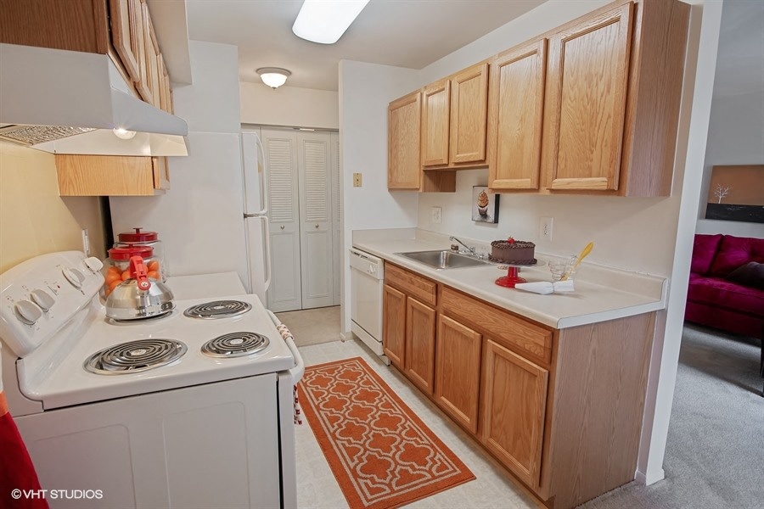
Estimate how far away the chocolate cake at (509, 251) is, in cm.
210.2
